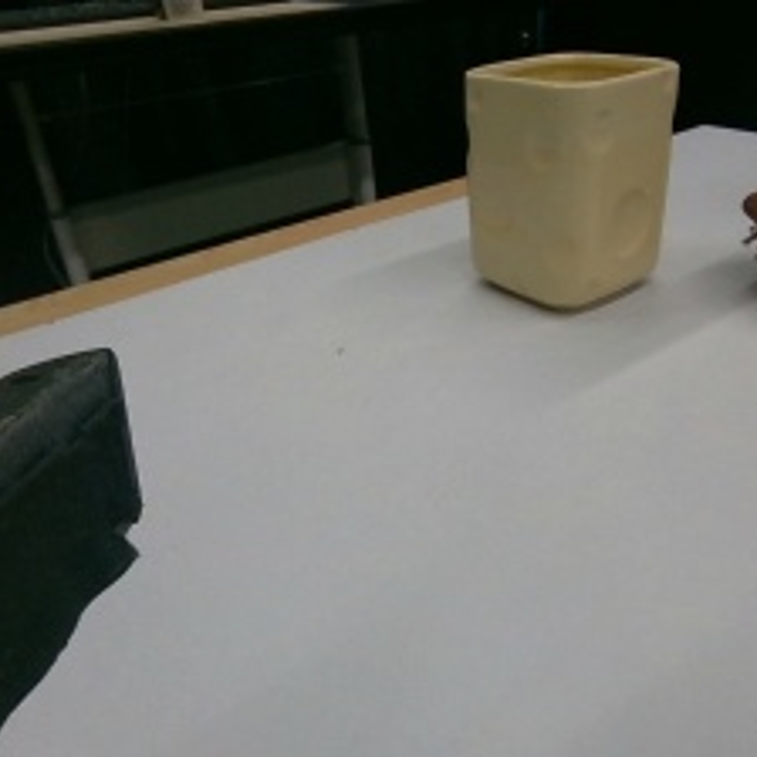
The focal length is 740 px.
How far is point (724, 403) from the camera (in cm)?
30.0
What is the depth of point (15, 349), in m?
0.38
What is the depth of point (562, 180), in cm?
33.4
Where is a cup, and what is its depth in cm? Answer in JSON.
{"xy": [569, 109], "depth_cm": 31.6}
